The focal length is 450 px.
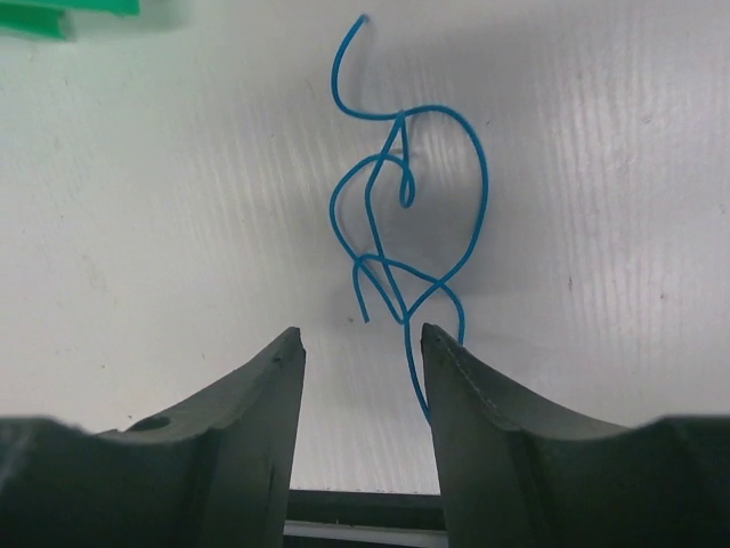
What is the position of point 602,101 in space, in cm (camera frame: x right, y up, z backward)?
(6.8, 5.1, -12.7)

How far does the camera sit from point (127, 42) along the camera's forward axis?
0.16 metres

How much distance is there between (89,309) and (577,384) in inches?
8.28

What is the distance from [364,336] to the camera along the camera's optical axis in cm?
17.1

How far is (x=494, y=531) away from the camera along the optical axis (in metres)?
0.07

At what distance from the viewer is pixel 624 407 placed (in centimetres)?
15.3

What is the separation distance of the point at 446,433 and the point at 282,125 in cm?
11.3

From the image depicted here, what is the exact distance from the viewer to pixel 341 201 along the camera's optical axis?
0.16 metres

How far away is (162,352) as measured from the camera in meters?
0.20

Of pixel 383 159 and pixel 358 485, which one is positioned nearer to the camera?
pixel 383 159

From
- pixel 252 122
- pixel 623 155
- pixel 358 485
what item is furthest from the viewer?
pixel 358 485

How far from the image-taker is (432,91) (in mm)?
138

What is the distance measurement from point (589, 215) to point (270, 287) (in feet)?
0.38

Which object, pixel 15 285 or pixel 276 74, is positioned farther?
pixel 15 285

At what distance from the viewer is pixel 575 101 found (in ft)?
0.42

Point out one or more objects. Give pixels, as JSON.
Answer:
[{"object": "blue cable", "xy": [400, 218]}]

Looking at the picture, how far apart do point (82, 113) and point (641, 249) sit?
20.8 cm

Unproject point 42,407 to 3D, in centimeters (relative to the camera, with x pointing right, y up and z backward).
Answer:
(-17.4, -6.8, -23.7)
